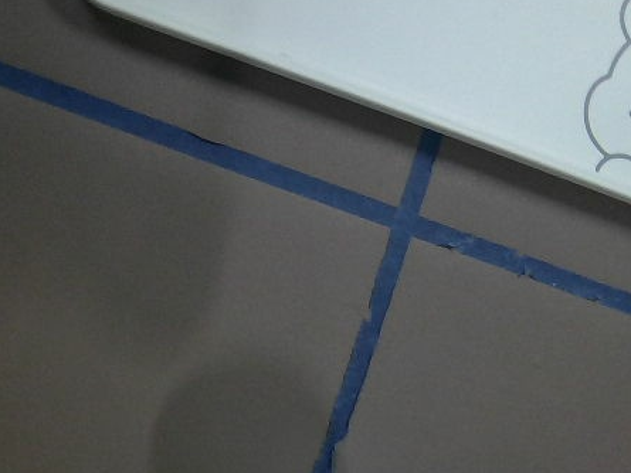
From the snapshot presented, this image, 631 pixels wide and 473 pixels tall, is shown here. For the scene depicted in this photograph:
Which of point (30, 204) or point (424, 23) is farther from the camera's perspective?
point (424, 23)

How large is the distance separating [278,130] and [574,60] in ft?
0.475

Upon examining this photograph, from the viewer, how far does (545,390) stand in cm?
30.2

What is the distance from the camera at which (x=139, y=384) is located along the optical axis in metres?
0.264

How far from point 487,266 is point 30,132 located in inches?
8.04

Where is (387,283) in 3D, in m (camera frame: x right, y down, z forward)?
(0.032, 0.021, 0.291)

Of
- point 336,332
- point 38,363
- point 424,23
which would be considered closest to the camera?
point 38,363

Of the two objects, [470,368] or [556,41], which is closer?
[470,368]

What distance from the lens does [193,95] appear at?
281mm

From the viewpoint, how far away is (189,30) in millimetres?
273

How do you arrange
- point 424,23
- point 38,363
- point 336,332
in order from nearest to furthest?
1. point 38,363
2. point 336,332
3. point 424,23

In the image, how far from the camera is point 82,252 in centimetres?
26.4

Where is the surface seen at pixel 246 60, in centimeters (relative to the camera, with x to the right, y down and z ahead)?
(-2.9, -7.4, 28.0)

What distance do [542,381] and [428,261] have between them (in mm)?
76

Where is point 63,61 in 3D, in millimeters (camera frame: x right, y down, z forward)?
(-104, -72, 270)

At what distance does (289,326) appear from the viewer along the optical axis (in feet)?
0.918

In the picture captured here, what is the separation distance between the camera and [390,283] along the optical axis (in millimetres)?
291

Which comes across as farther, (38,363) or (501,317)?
(501,317)

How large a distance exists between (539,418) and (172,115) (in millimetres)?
210

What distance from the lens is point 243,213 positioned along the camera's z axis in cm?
28.0

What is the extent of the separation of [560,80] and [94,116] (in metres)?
0.211

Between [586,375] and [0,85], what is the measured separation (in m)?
0.284

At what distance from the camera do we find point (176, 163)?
0.276m
